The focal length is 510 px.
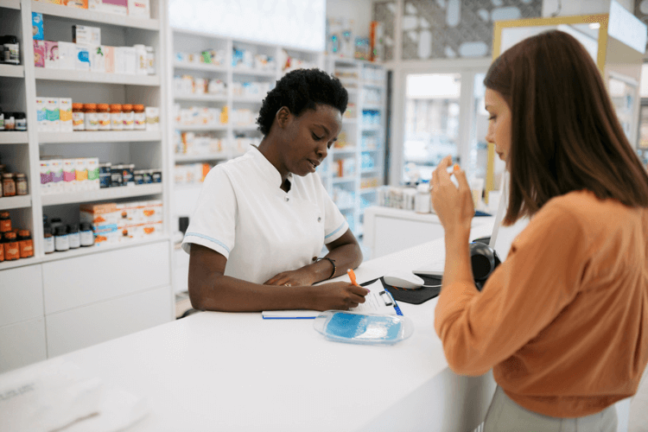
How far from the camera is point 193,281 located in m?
1.58

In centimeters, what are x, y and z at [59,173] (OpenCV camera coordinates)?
(-151, -24, 294)

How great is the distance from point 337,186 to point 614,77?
12.1 feet

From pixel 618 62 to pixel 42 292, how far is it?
4.46 m

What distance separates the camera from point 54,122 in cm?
288

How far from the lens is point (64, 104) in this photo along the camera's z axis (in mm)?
2904

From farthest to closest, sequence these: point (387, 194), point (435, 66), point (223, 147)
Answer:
point (435, 66) → point (223, 147) → point (387, 194)

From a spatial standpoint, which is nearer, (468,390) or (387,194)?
(468,390)

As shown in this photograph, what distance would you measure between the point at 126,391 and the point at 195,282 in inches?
22.7

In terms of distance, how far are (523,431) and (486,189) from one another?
3.74 metres

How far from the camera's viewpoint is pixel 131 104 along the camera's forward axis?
349 cm

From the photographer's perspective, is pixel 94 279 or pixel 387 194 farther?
pixel 387 194

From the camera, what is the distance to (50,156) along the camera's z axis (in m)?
3.00

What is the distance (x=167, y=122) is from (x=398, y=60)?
14.9 feet

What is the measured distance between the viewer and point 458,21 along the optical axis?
21.5 feet

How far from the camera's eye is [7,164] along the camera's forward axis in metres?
2.91

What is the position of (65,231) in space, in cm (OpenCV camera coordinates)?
(-149, 9, 296)

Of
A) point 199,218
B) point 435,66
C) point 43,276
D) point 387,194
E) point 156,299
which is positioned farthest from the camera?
point 435,66

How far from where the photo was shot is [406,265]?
7.00ft

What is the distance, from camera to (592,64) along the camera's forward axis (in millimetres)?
909

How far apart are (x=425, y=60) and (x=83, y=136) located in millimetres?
5067

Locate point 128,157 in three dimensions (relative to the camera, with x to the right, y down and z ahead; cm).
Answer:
(-136, -41, 358)
